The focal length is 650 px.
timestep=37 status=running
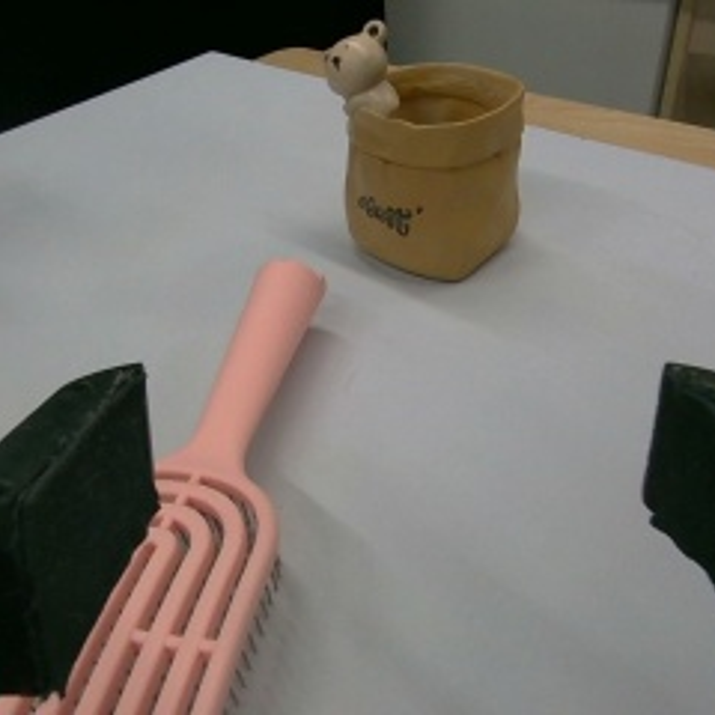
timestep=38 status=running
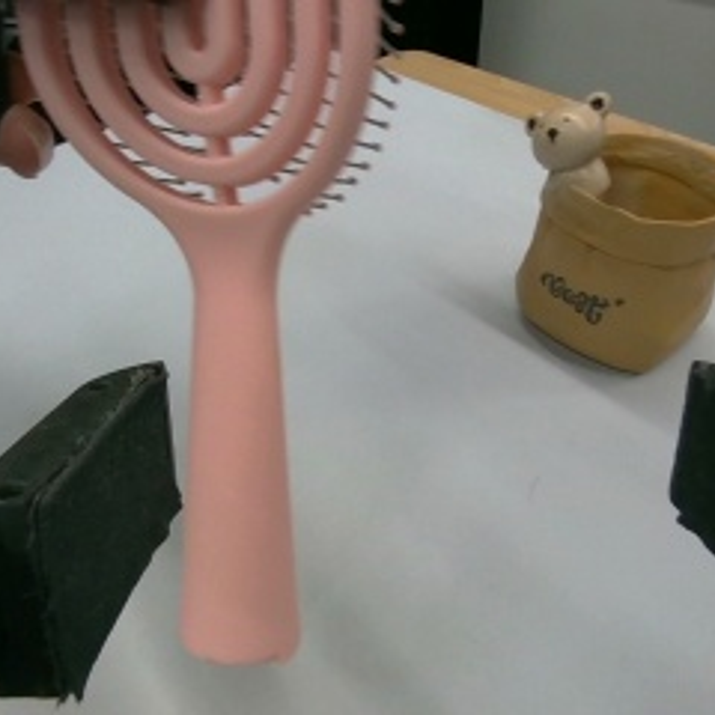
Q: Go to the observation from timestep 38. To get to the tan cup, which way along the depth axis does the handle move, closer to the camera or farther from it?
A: farther
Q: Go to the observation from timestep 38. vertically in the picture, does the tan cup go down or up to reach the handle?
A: down
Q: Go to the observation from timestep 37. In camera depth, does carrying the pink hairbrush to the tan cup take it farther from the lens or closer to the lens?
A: farther
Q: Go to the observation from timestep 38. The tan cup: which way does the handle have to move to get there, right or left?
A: right
